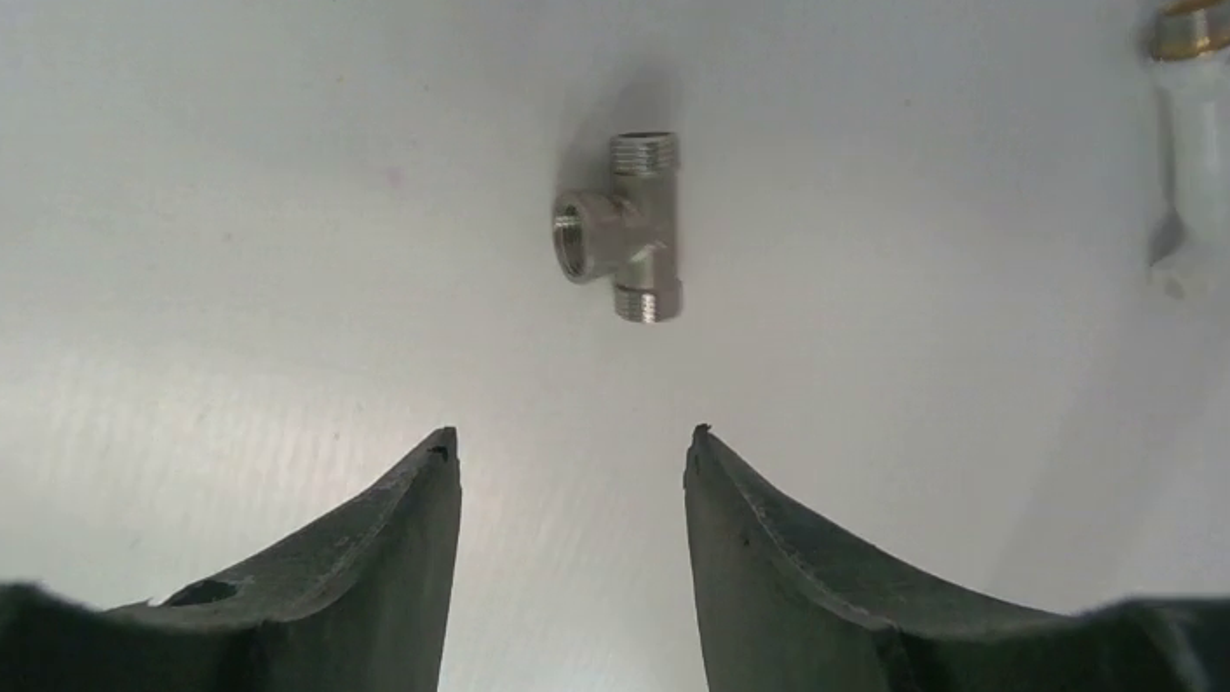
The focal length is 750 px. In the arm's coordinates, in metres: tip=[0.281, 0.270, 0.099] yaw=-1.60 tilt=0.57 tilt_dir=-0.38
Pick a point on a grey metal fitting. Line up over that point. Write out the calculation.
Grey metal fitting: at (615, 230)
Spot straight below the gripper: (514, 317)
Error right in the picture ≈ 0.026 m
Error up in the picture ≈ 0.028 m
Picture right, in the arm's axes = (cos(yaw), sin(yaw)) = (cos(-1.60), sin(-1.60)) = (-0.029, -1.000)
Picture up, in the arm's axes = (-sin(yaw), cos(yaw)) = (1.000, -0.029)
Move = error right * picture right + error up * picture up = 0.026 * (-0.029, -1.000) + 0.028 * (1.000, -0.029) = (0.027, -0.027) m
New position = tip + move = (0.281, 0.270) + (0.027, -0.027) = (0.308, 0.243) m
Distance to move = sqrt(0.027^2 + (-0.027)^2) = 0.038 m
Lined up before moving (within 0.02 m)? 0.038 >= 0.02, so no
